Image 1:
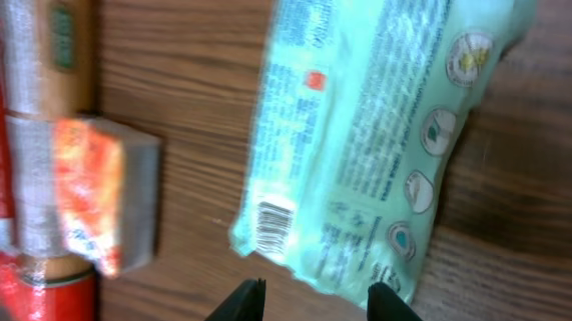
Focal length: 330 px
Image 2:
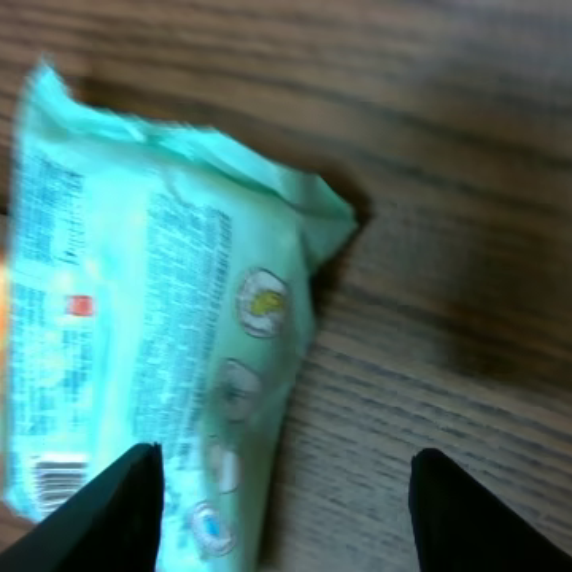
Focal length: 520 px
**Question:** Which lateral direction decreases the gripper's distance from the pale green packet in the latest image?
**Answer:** left

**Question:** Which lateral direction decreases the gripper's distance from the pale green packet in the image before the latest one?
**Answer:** right

